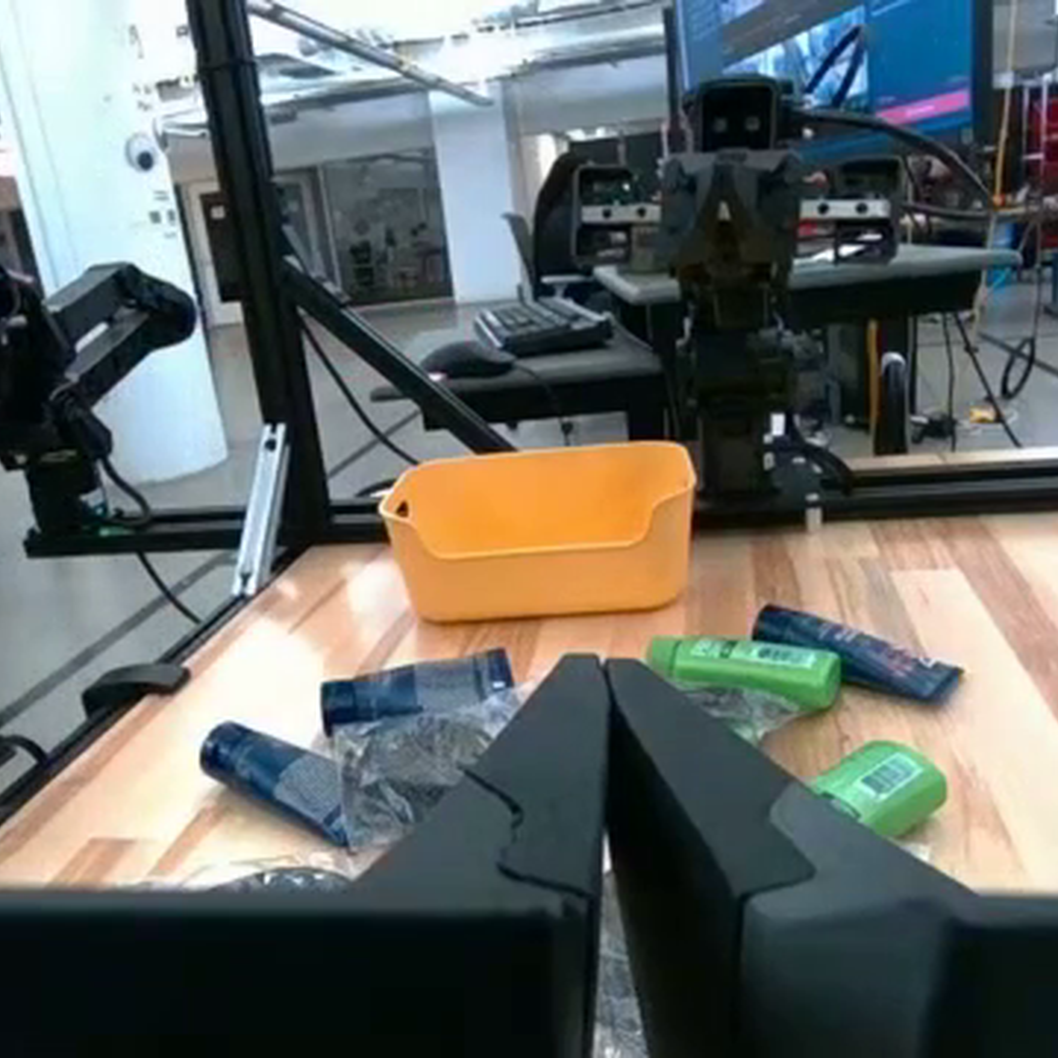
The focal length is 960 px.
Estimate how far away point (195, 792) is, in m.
0.47
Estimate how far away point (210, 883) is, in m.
0.40
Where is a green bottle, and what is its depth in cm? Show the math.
Pixel: (794, 674)
Endpoints: (647, 656), (839, 683)
Apparent size = sqrt((839 - 647)^2 + (683 - 656)^2) = 194 px
Physical size: about 9.8 cm
Distance = focal length * physical size / apparent size = 960 * 9.8 / 194 = 48.5 cm
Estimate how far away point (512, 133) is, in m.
4.58
